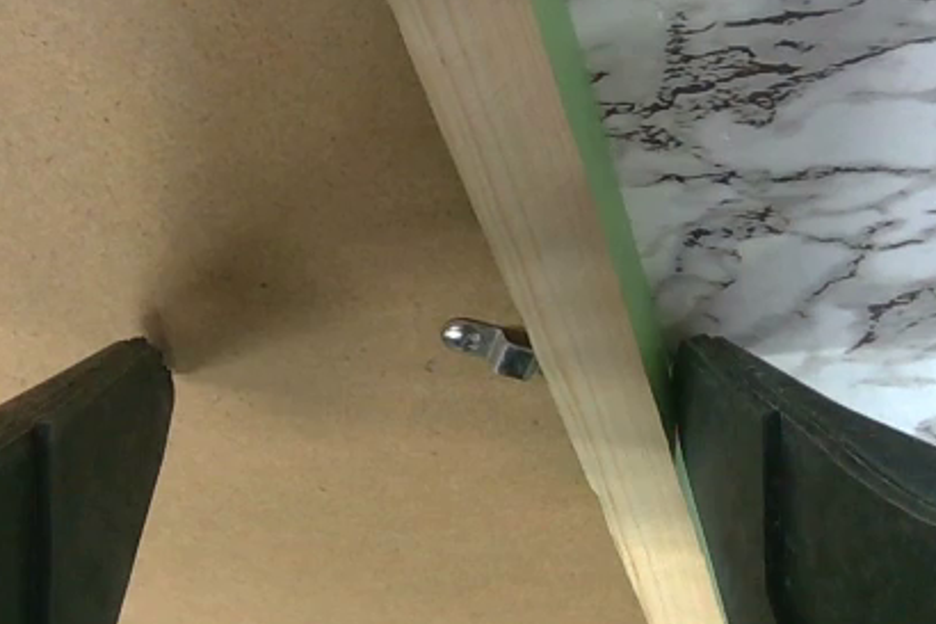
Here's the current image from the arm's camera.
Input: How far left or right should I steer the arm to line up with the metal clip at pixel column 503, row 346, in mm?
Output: About 14 mm right.
